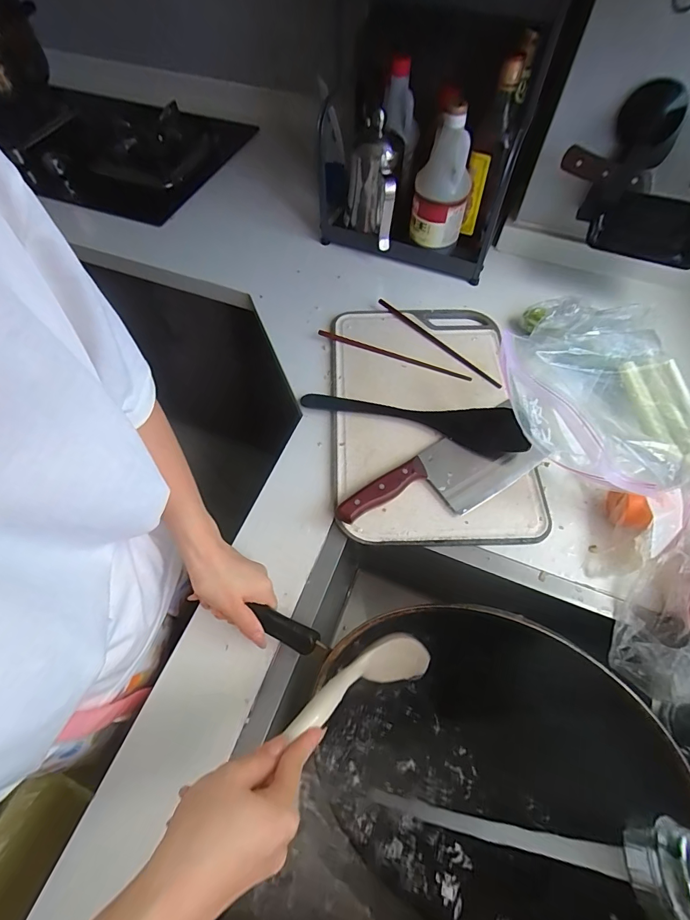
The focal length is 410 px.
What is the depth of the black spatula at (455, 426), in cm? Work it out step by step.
Edge pixels: (303, 407), (518, 422)
Actual span ≈ 28.9 cm
Span in pixels = √((518 − 303)² + (422 − 407)²) = 216 px
Distance from the camera = focal length × actual span ÷ span in pixels = 410 × 28.9 ÷ 216 = 54.9 cm
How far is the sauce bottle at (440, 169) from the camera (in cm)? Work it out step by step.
Edge pixels: (456, 102), (434, 250)
Actual span ≈ 22.9 cm
Span in pixels = √((456 − 434)² + (250 − 102)²) = 150 px
Distance from the camera = focal length × actual span ÷ span in pixels = 410 × 22.9 ÷ 150 = 62.6 cm
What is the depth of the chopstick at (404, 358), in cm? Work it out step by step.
Edge pixels: (317, 331), (470, 381)
Actual span ≈ 24.7 cm
Span in pixels = √((470 − 317)² + (381 − 331)²) = 161 px
Distance from the camera = focal length × actual span ÷ span in pixels = 410 × 24.7 ÷ 161 = 62.9 cm
